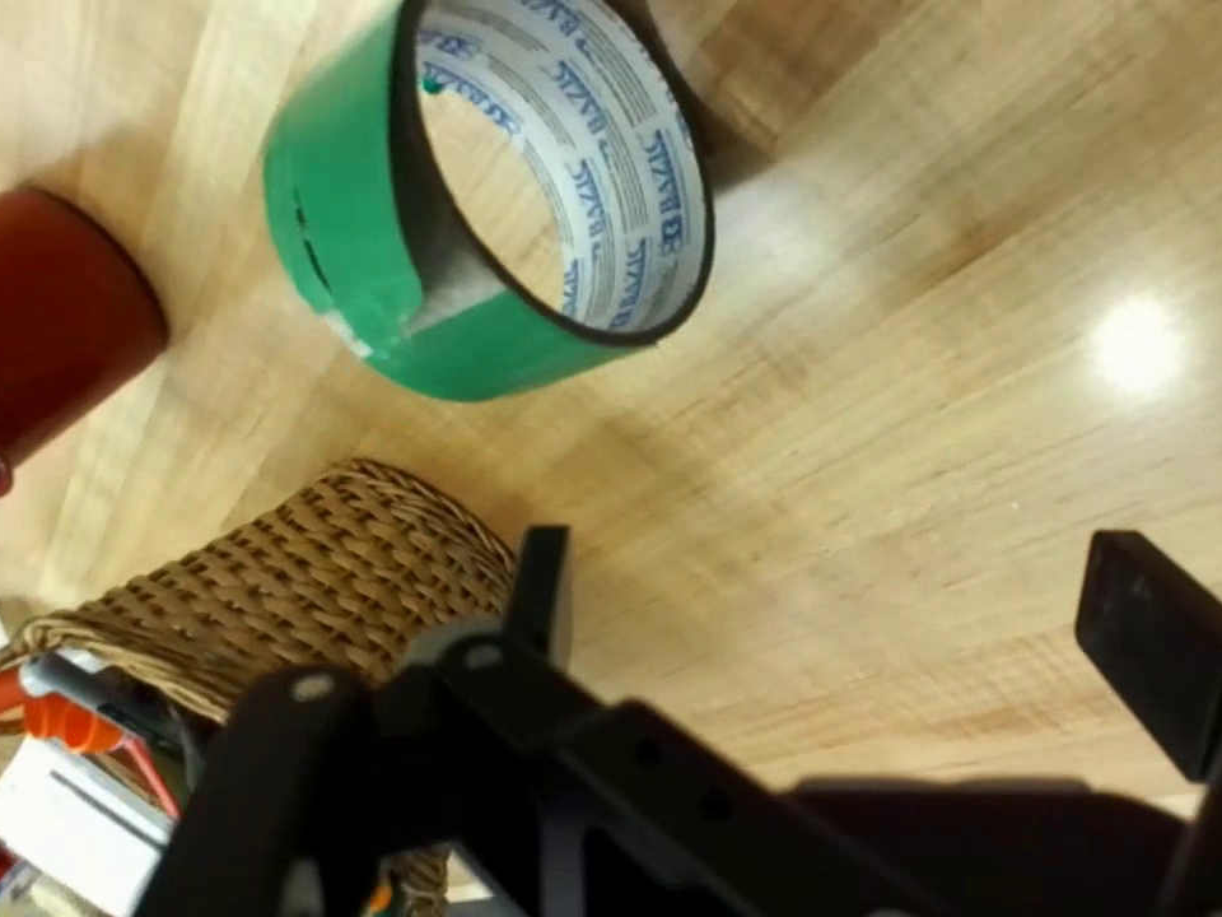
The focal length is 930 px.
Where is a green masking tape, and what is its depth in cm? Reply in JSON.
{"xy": [397, 275], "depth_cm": 16.6}
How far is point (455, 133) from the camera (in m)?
0.250
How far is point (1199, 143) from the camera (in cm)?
18.0
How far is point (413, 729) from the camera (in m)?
0.108
